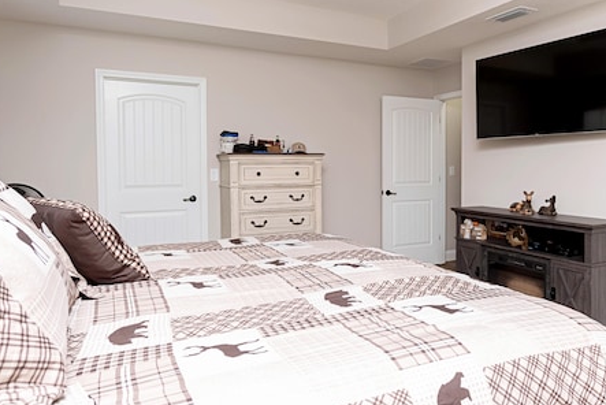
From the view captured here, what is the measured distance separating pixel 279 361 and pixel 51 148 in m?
3.64

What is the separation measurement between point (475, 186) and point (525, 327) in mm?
3311

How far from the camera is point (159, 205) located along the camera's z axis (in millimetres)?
4383

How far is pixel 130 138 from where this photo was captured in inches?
167

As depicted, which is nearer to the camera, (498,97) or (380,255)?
(380,255)

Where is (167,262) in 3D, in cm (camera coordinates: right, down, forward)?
(-59, 26, 219)

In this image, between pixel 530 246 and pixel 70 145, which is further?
pixel 70 145

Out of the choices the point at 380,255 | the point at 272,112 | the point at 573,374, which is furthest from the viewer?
the point at 272,112

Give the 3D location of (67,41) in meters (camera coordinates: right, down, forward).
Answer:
(-1.88, -1.31, 3.99)

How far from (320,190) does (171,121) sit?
4.82 feet

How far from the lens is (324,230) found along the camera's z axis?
16.3 ft

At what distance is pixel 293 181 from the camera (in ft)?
14.0

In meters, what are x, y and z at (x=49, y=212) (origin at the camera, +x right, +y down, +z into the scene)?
(-0.86, 0.03, 1.75)

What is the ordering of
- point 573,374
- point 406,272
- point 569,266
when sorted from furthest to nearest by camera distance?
1. point 569,266
2. point 406,272
3. point 573,374

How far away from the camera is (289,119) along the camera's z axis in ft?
15.5

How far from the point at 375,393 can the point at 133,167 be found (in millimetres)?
3716

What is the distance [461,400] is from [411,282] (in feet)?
2.26

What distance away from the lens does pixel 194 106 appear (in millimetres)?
4400

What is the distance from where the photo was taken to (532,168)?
3.71 meters

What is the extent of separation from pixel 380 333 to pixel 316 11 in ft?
11.7

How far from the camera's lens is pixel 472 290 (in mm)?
1588

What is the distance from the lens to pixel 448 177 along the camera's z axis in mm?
5624
